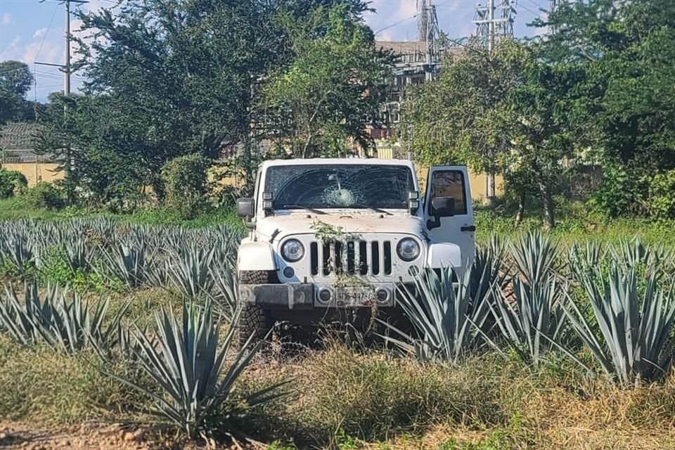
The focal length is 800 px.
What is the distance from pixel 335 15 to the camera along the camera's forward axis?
24.4 metres

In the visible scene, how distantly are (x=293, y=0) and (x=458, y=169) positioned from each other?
68.0 ft

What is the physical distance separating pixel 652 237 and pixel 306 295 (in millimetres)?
13056

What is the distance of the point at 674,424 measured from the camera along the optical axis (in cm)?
493

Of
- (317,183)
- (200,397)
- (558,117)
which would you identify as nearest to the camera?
(200,397)

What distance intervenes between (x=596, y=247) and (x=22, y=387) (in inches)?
300

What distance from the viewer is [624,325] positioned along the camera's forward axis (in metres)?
5.26

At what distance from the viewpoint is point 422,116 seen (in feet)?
73.3

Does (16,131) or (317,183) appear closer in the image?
(317,183)

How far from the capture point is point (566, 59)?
2456 centimetres

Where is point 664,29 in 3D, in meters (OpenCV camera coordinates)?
(7.60, -4.54, 18.66)

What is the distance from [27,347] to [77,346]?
0.55 m

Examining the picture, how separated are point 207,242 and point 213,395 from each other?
733 centimetres

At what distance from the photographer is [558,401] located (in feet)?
17.2

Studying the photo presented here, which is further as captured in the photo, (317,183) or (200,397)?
(317,183)

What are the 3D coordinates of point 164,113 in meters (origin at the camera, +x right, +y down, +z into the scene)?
(-5.63, -3.64, 26.16)

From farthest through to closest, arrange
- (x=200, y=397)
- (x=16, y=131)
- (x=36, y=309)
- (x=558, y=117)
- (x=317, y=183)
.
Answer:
(x=16, y=131) > (x=558, y=117) > (x=317, y=183) > (x=36, y=309) > (x=200, y=397)

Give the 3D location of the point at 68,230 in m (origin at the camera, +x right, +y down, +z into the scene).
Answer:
(-4.66, 0.10, 13.91)

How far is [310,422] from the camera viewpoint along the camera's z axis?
4918mm

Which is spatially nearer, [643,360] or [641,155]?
[643,360]

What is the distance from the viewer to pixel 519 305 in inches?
242

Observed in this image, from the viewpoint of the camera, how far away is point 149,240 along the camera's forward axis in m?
12.7

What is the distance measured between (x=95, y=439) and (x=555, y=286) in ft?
13.5
